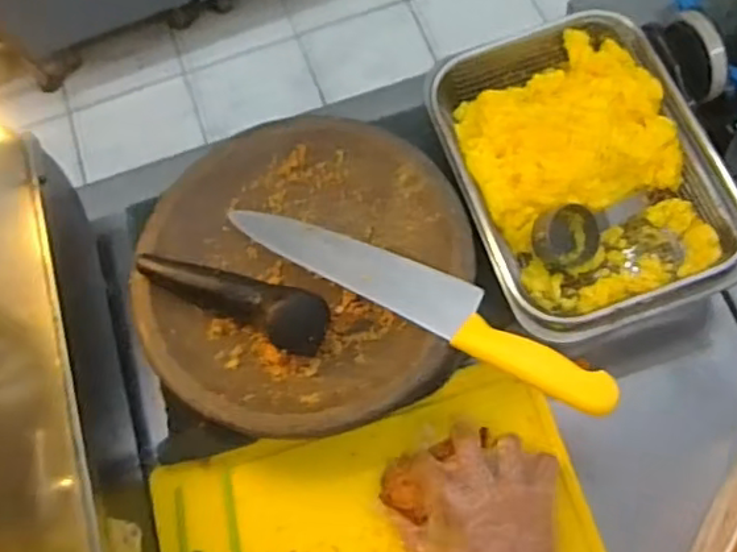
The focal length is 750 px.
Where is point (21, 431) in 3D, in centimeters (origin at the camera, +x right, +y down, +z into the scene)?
(-24.4, 11.1, 54.9)

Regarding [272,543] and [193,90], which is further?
[193,90]

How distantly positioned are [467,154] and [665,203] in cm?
18.7

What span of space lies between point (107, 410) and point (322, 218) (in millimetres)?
256

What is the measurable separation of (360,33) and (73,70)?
75.9 centimetres

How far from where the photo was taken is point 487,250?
651 mm

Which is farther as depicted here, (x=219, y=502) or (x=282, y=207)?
(x=282, y=207)

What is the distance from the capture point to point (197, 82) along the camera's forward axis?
2.019 m

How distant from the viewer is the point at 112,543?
54.9cm

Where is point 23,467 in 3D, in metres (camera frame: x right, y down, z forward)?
(-0.242, 0.136, 0.546)

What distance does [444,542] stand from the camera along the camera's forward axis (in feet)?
1.826

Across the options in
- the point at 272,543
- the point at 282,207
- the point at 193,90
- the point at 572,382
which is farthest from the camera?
the point at 193,90

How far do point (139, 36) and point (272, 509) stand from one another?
1759mm

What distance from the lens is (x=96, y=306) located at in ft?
2.395

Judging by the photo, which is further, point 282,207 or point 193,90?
point 193,90

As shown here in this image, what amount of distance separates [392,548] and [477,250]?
262 mm

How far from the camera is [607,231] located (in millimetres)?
670

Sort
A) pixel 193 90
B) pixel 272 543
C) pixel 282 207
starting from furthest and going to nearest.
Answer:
pixel 193 90, pixel 282 207, pixel 272 543

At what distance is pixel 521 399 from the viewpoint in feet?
2.103

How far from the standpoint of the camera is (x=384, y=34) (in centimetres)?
199.8

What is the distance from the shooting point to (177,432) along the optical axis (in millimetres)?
678

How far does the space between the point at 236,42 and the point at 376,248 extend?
5.043 ft

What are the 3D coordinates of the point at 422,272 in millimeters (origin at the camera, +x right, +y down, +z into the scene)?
(47, -3, 637)
